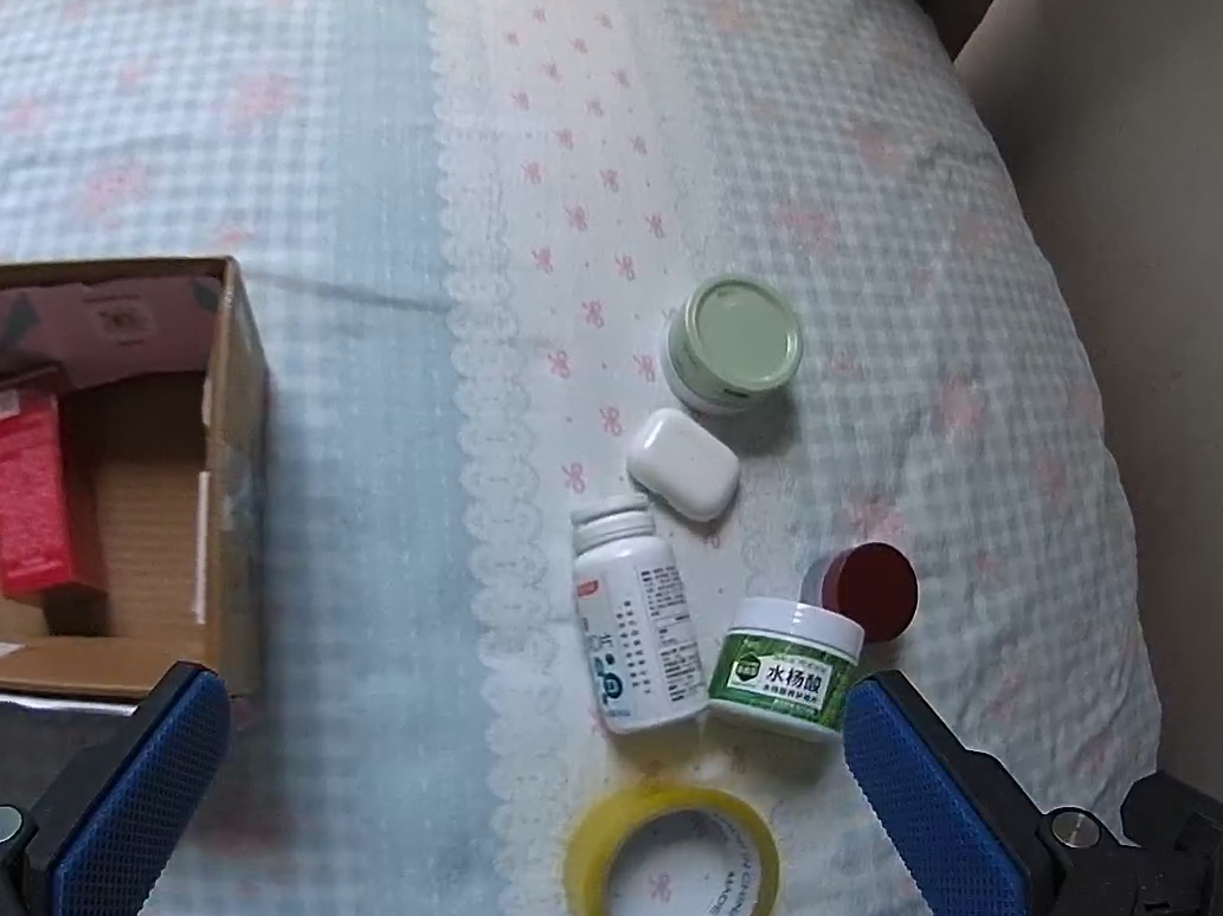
Which is further off, the pale green tin seen at (733, 342) or the green-label jar seen at (786, 671)? -> pale green tin
Which is further off, the white earbud case seen at (683, 464) or the cardboard box seen at (233, 405)? -> white earbud case
Which is further off, the red-lidded jar seen at (869, 588) or the red carton seen at (32, 488)? -> red-lidded jar
Which is further off, the yellow tape roll seen at (674, 881) or the blue checked sheet seen at (328, 133)? -> blue checked sheet
What's your best estimate of how long the white bottle seen at (636, 618) is (inches)? Leave out the unit. -> 4.1
Wider than 3 in? I mean the white bottle seen at (636, 618). (Y/N) -> N
How wide is the white earbud case seen at (683, 464), so I know how far to open the claw (inches)? Leave out the unit. -> 2.4
